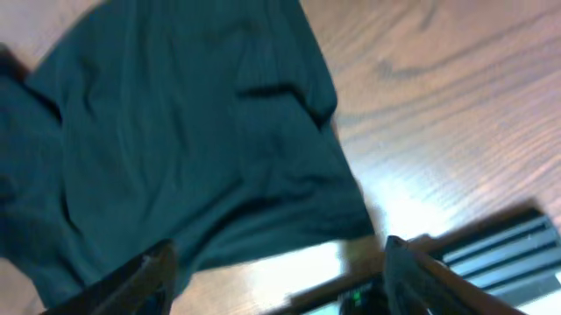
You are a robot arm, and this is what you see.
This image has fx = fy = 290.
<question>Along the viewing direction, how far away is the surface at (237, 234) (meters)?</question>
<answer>Maybe 0.365 m.</answer>
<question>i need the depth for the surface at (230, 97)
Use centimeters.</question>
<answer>The surface at (230, 97) sits about 33.3 cm away.</answer>
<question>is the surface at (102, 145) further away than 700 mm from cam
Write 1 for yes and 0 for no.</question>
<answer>0</answer>
